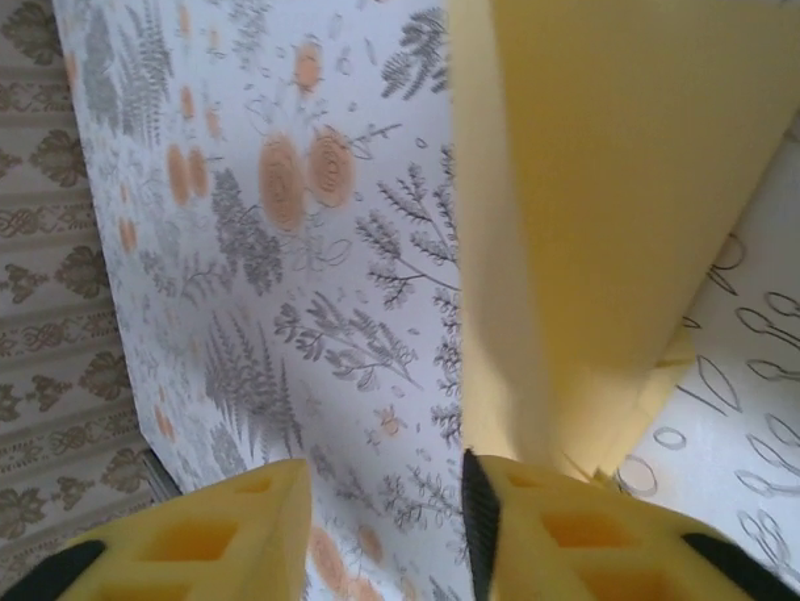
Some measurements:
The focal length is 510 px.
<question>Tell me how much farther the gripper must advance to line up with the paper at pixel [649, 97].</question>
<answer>It's 3 centimeters.</answer>
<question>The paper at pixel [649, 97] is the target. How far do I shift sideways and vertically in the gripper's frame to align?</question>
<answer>Move 5 centimeters right and 6 centimeters up.</answer>
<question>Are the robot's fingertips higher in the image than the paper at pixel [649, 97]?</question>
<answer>No.</answer>
